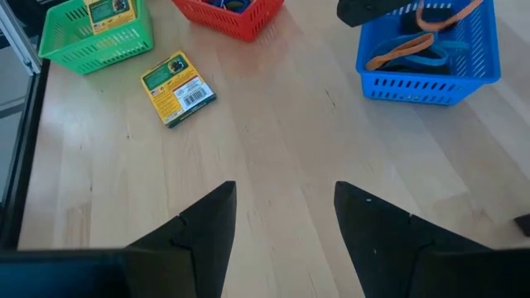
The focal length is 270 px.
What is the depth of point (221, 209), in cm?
7.8
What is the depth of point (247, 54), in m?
0.365
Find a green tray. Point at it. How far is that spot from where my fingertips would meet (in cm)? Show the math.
Where the fingertips would meet: at (290, 193), depth ≈ 10.9 cm
Green tray: at (84, 50), depth ≈ 37.2 cm
Forward = object depth − fingertip depth = 37.2 − 10.9 = 26.3 cm
Right of the fingertips ≈ -26.2 cm
Down from the fingertips ≈ -15.3 cm
Distance = √(forward² + right² + down²) = √(26.3² + (-26.2)² + (-15.3)²) = 40.2 cm
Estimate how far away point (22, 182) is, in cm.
34.6
